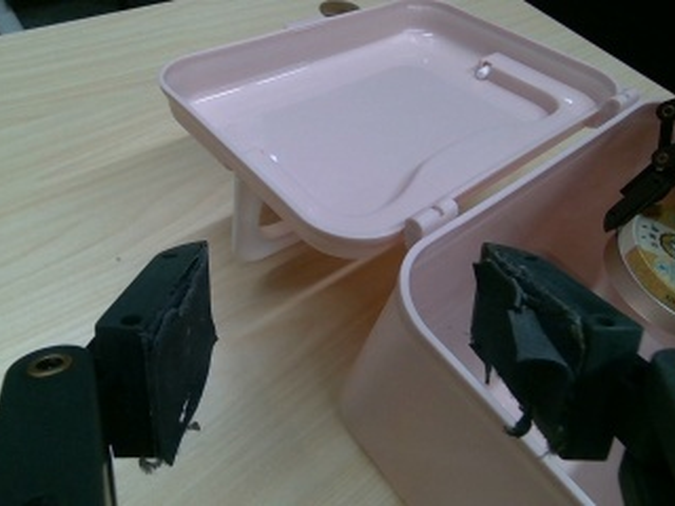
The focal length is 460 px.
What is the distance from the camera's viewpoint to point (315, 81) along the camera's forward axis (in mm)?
278

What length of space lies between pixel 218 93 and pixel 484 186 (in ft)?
0.498

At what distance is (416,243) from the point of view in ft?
0.579

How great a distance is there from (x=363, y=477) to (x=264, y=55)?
0.239 meters

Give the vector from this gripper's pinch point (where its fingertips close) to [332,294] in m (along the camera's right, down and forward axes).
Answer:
(-0.005, 0.018, 0.177)

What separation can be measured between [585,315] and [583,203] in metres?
0.236

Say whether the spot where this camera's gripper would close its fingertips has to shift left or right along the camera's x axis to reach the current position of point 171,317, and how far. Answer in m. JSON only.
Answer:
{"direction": "left", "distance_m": 0.029}

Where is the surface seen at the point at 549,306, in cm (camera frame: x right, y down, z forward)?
(3.6, 0.9, 8.1)

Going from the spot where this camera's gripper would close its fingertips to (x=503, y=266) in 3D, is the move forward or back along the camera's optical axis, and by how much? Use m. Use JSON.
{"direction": "back", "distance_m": 0.020}

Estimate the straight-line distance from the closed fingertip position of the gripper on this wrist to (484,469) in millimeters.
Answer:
87

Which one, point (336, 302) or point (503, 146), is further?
point (336, 302)

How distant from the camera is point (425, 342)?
0.462ft

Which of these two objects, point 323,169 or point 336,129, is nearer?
point 323,169

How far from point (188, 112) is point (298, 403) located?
16.1cm

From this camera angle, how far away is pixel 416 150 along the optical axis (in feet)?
0.804

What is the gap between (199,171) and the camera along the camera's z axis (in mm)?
327

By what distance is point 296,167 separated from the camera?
226 millimetres

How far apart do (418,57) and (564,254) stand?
0.165m

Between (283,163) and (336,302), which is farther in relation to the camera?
(336,302)

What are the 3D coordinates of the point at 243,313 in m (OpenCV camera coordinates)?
(-0.056, 0.036, 0.270)

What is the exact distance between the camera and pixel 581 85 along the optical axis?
27.4 centimetres

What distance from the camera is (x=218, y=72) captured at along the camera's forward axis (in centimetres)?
25.2

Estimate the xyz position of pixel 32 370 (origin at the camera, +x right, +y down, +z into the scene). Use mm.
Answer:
(-45, 17, 64)

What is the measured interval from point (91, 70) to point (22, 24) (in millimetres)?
1376

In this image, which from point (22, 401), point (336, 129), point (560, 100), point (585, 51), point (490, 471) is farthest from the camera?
point (585, 51)

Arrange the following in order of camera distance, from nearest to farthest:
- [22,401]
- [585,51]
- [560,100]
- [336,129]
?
[22,401], [336,129], [560,100], [585,51]

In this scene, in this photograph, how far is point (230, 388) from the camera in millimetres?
243
